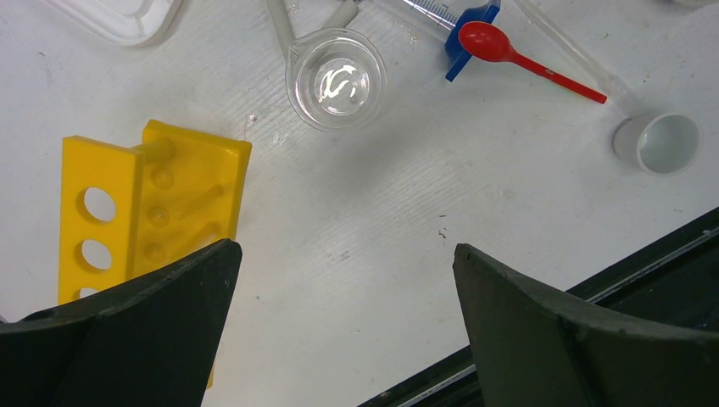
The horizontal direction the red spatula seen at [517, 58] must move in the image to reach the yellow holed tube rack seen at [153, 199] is left.
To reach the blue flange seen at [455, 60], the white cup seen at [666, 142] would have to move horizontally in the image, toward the left.
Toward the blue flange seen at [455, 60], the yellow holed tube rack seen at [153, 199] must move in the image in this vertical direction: up.
